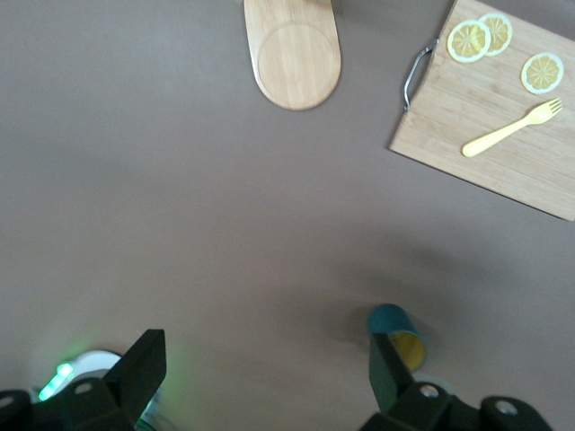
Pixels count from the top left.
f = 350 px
**Question:** Checking: how far is the point at x=446, y=224 from my camera right now? Report lengths in cm.
**Answer:** 59.9 cm

**Question:** Looking at this photo, is the point at x=156, y=322 or the point at x=560, y=186 farther from where the picture was taken?
**Answer:** the point at x=156, y=322

**Question:** What's the z-distance of the point at x=291, y=107 from the camera? Report lengths in cm.
**Answer:** 55.8 cm

**Question:** If I'm looking through this camera, how far away is the point at x=145, y=161? Report lengths in cm.
**Answer:** 59.8 cm

**Question:** How far are the point at x=446, y=224 and the point at x=285, y=197 from each other? Report lengths in cm.
**Answer:** 28.2 cm

**Question:** Give me the range from the camera to the point at x=285, y=197. Report lengths in cm.
**Answer:** 60.1 cm

**Question:** Under 20 cm from the camera, the point at x=142, y=64? Reply YES or NO.
**Answer:** NO

